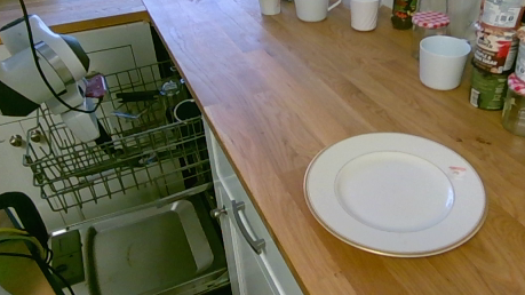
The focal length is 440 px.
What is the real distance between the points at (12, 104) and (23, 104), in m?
0.022
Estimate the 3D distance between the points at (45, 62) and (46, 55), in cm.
1.4
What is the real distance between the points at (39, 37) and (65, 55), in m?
0.067
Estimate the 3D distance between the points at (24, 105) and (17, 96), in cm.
2.1
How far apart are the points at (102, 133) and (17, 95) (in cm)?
27.0
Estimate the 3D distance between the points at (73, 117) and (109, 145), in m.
0.165
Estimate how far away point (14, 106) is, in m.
0.772
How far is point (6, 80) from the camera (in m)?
0.739
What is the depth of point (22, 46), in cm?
83.3
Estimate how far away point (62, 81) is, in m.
0.806
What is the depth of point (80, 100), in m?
0.889
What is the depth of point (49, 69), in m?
0.785
